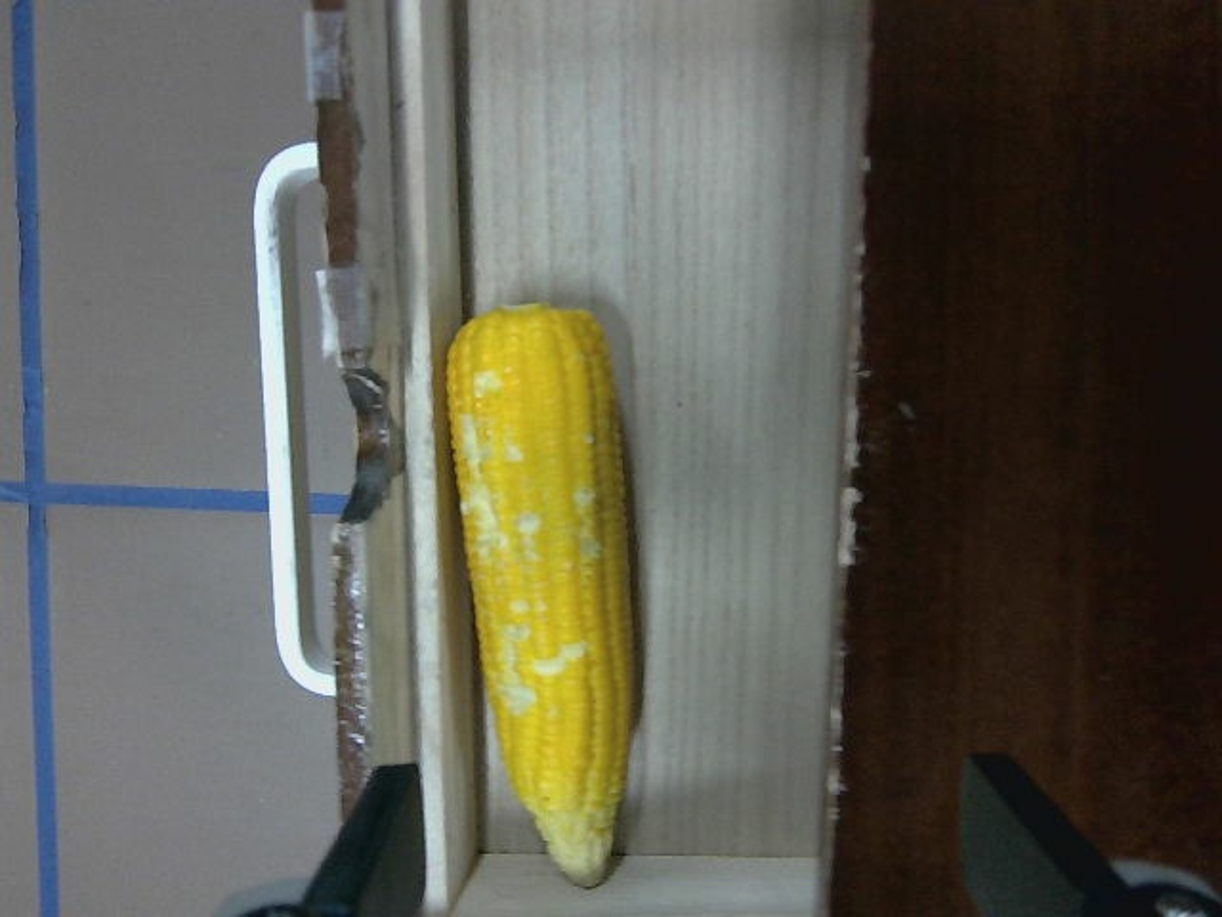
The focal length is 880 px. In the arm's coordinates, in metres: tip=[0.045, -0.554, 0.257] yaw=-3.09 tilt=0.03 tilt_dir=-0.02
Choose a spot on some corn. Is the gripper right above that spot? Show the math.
Corn: at (531, 386)
Going straight down, the gripper lands at: (664, 593)
Offset right in the image ~ -0.038 m
Offset up in the image ~ 0.069 m
Image right, in the arm's axes = (cos(yaw), sin(yaw)) = (cos(-3.09), sin(-3.09)) = (-0.999, -0.052)
Image up, in the arm's axes = (-sin(yaw), cos(yaw)) = (0.052, -0.999)
Move = offset right * image right + offset up * image up = -0.038 * (-0.999, -0.052) + 0.069 * (0.052, -0.999) = (0.042, -0.067) m
Target = tip + move = (0.045, -0.554) + (0.042, -0.067) = (0.087, -0.621) m
Distance to move = sqrt(0.042**2 + (-0.067)**2) = 0.079 m
Lined up (within 0.02 m)? 0.079 >= 0.02, so no
